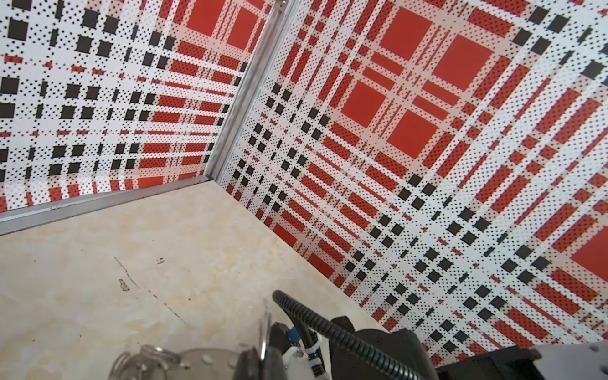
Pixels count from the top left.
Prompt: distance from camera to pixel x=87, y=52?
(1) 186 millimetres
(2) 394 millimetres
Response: 2

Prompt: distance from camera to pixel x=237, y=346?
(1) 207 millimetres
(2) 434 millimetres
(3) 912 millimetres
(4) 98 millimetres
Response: 2

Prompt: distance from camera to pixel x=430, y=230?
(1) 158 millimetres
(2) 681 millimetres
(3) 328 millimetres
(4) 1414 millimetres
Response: 2

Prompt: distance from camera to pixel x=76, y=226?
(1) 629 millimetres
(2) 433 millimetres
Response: 2

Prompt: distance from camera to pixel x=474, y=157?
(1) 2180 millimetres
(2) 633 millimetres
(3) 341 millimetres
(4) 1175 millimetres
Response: 2

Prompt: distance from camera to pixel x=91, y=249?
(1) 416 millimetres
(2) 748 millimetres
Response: 1

